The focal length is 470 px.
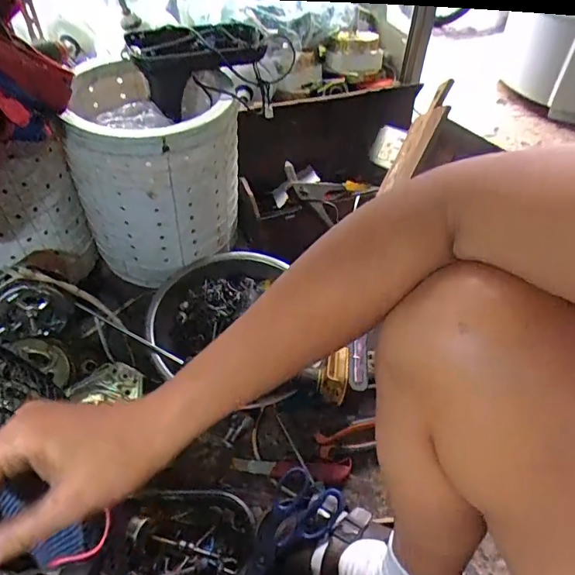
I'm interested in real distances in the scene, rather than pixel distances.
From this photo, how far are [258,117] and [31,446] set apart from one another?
0.662 m

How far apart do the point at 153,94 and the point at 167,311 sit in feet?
1.199

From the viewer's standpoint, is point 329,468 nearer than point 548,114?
Yes

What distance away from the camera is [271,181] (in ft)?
3.201

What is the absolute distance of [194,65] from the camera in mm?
791

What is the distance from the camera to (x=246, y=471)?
700mm

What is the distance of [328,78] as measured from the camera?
1005 mm

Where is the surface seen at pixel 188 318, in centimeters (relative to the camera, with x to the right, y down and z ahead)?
(-17.1, 5.4, 82.1)

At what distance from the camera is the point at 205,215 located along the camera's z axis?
31.80 inches

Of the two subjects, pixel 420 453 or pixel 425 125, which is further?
pixel 425 125

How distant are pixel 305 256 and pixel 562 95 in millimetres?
1318

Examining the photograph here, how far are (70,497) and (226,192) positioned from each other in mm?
654

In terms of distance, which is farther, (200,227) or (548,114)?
(548,114)

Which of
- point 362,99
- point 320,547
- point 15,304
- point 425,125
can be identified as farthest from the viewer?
point 362,99

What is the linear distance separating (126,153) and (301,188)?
0.336m

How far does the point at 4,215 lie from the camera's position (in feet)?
2.370

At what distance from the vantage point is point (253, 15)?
38.17 inches

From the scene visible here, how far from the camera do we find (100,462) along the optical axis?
10.69 inches

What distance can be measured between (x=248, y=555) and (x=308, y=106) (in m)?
0.774

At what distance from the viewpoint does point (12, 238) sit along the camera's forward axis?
2.467ft

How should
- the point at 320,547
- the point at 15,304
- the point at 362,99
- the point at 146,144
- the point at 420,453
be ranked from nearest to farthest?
the point at 420,453 → the point at 320,547 → the point at 146,144 → the point at 15,304 → the point at 362,99

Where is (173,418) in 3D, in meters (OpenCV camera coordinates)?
(-0.071, 0.081, 0.295)

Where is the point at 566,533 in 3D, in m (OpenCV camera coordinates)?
(0.167, 0.148, 0.284)
